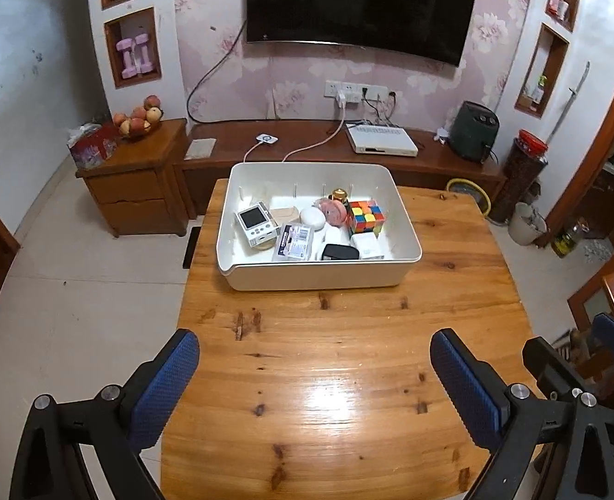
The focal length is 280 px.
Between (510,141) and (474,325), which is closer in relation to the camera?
(474,325)

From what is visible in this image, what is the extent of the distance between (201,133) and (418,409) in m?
1.459

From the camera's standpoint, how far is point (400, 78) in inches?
47.91

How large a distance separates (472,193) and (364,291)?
114.2cm

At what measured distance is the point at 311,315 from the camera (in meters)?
0.427

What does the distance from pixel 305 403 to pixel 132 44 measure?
154.8 cm

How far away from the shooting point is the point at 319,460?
11.48 inches

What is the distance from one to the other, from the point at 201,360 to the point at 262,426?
127 mm

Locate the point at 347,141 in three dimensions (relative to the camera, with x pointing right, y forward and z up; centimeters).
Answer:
(19.3, 129.0, 52.3)

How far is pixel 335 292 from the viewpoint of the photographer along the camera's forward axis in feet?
1.488

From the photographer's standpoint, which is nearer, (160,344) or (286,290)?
(286,290)

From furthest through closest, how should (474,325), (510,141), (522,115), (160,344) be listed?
(510,141) > (522,115) > (160,344) > (474,325)

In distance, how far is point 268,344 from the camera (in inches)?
15.46

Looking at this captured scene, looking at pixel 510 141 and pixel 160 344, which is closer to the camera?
pixel 160 344

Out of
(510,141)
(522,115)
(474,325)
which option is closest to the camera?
(474,325)

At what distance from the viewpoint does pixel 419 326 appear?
42.1 cm

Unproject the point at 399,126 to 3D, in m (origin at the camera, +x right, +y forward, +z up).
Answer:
(0.528, 1.452, 0.704)

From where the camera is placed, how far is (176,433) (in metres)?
0.295

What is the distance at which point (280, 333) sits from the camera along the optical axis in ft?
1.330

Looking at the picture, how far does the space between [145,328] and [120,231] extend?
0.600m

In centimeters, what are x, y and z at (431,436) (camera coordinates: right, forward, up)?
(17.5, 31.0, -26.3)

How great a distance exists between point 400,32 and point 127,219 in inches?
62.75

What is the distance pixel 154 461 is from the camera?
2.248 feet
